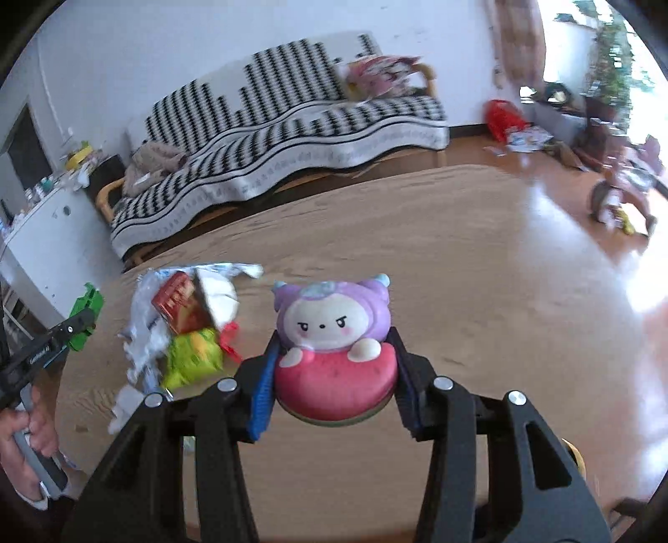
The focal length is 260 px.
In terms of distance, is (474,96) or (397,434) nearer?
(397,434)

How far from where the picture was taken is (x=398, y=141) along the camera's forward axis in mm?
905

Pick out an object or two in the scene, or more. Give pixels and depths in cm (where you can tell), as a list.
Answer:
- black-and-white throw (284, 121)
- red bag (501, 117): 142.5 cm
- soft toy (334, 346): 9.7 cm
- white cabinet (45, 233)

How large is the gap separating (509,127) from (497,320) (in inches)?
82.41

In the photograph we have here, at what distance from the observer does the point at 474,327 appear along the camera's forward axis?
244 mm

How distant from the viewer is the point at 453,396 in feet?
0.22

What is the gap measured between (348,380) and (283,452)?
0.612 feet

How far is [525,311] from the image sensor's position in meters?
0.23

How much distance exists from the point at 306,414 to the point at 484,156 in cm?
187.1

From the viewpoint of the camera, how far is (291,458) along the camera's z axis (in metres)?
0.19

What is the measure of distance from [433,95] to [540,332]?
3.538 ft

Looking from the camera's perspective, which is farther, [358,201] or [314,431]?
[358,201]

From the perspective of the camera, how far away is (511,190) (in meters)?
0.39

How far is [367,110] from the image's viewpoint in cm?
85.7

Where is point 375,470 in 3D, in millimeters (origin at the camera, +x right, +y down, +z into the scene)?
(35, 172, 173)

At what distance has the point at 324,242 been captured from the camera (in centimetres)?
40.1

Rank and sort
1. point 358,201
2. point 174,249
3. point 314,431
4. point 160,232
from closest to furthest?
1. point 314,431
2. point 358,201
3. point 174,249
4. point 160,232

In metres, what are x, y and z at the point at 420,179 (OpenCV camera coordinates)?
(0.171, -0.189, 0.471)
